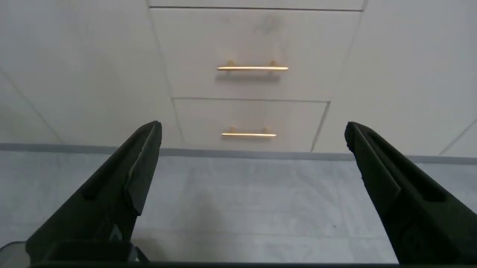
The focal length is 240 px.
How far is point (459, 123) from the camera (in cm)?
72.7
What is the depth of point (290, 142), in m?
0.807
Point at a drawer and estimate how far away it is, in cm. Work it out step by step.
Location: (209, 37)
Edge pixels: (162, 52), (345, 56)
Size in the image = sqrt((345 - 162)^2 + (56 - 52)^2) = 183 px
Physical size: about 41.8 cm
Depth = focal length * physical size / size in the image = 240 * 41.8 / 183 = 54.8 cm
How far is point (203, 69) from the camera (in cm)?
58.9
